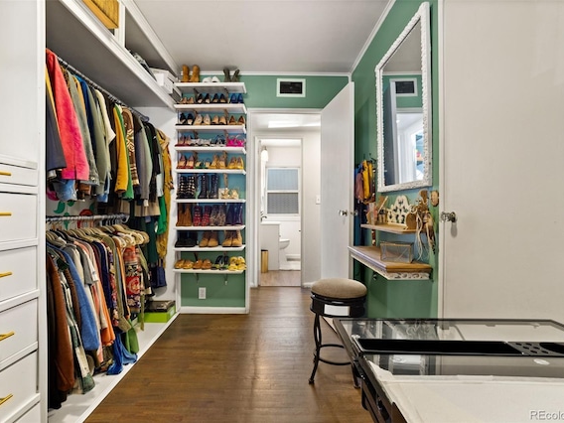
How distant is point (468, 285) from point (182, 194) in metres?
2.50

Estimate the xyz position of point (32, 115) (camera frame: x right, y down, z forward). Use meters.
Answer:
(-1.07, -0.41, 1.18)

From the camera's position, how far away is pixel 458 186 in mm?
1293

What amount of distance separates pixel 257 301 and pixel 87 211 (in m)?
2.09

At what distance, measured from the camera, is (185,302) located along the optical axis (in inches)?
119

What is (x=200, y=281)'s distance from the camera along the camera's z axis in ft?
9.97

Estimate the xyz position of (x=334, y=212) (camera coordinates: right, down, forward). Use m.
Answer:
(0.52, 0.02, 2.85)

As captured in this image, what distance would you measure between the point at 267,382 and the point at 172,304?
147cm

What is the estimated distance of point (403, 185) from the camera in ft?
5.85

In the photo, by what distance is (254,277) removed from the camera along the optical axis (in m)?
4.09

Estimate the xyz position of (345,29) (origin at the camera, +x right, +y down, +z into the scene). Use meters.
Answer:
(0.52, -1.52, 2.37)

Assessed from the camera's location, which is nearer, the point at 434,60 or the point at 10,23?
the point at 10,23

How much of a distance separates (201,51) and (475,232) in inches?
107

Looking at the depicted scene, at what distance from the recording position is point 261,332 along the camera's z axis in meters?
2.55

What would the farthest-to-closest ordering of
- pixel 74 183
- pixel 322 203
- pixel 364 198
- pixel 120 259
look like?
pixel 322 203 > pixel 364 198 > pixel 120 259 > pixel 74 183

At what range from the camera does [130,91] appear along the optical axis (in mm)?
2428

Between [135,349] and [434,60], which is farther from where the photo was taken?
[135,349]

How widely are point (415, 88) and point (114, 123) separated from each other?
1953mm

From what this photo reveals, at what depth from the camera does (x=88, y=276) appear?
1.58 meters

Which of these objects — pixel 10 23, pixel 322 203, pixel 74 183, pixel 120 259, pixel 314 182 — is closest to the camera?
pixel 10 23

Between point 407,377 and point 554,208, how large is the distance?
0.75m

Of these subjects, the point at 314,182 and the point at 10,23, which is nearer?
the point at 10,23

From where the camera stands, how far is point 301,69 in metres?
3.03
